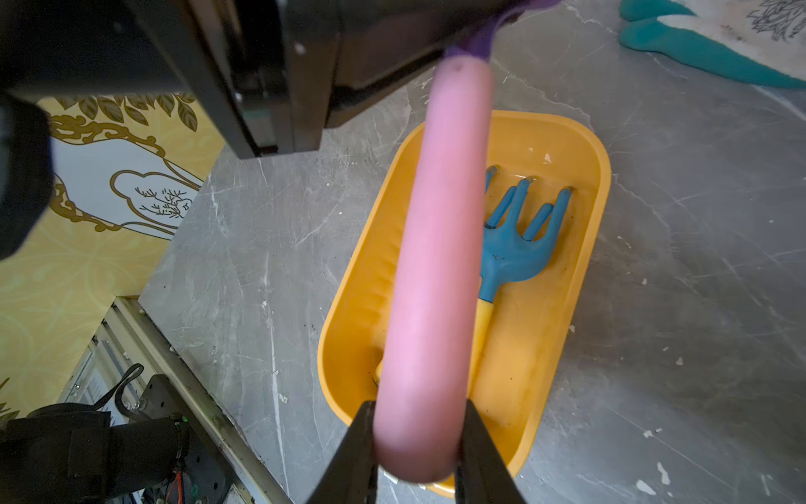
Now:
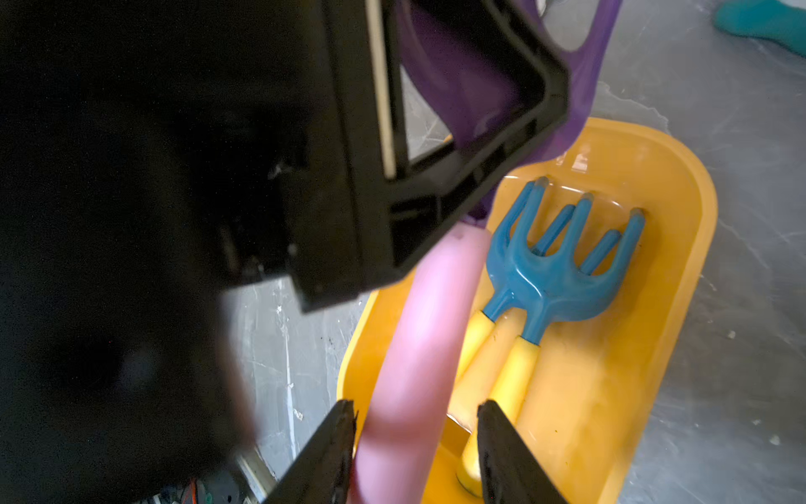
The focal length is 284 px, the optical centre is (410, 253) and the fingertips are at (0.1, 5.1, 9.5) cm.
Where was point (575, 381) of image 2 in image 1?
[524, 333]
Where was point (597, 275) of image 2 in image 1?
[536, 240]
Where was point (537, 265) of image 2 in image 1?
[489, 236]
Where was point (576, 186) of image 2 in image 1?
[519, 173]
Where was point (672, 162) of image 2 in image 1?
[583, 144]
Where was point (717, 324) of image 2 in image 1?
[633, 275]
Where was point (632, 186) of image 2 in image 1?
[562, 170]
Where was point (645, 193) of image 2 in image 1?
[572, 174]
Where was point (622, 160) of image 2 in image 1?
[547, 145]
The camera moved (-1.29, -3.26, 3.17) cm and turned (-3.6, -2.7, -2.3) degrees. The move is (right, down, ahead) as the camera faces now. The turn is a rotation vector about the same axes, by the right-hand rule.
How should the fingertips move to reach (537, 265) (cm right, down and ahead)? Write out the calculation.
Same point in image 1: (489, 236)
Lens distortion: small
Without the rotation = (489, 236) rotated by (3.6, 2.7, 2.3) degrees = (505, 221)
Parallax in y = 221 − 265 = -44 px
Pixels from centre = 221 − 253 = -32 px
Depth = (focal length × move down − pixels from centre × move ahead) ÷ parallax = (284 × (-3.26) − (-32) × 3.17) ÷ (-44) = (-925.84 − (-101.44)) ÷ (-44) = -824.4 ÷ (-44) = 18.7 cm
Right of the camera = (x − centre x) × depth ÷ focal length = (537 − 410) × 18.7 ÷ 284 = 8.4 cm
Down from the camera = (y − centre y) × depth ÷ focal length = (265 − 253) × 18.7 ÷ 284 = 0.8 cm
From the fingertips = (right, down, depth) − fingertips = (8.4, 0.8, 18.7) − (0.1, 5.1, 9.5) = (8.3, -4.3, 9.2) cm
Between the fingers? no
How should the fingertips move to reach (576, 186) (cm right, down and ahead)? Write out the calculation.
Same point in image 1: (519, 173)
Lens distortion: small
Without the rotation = (519, 173) rotated by (3.6, 2.7, 2.3) degrees = (541, 156)
Parallax in x = 541 − 576 = -35 px
Pixels from centre = 541 − 410 = 131 px
Depth = (focal length × move right − pixels from centre × move ahead) ÷ parallax = (284 × (-1.29) − 131 × 3.17) ÷ (-35) = (-366.36 − 415.27) ÷ (-35) = -781.63 ÷ (-35) = 22.3 cm
Right of the camera ≈ 13.0 cm
Down from the camera ≈ -4.9 cm
From the fingertips = (right, down, depth) − fingertips = (13.0, -4.9, 22.3) − (0.1, 5.1, 9.5) = (12.9, -10.0, 12.8) cm
Between the fingers? no
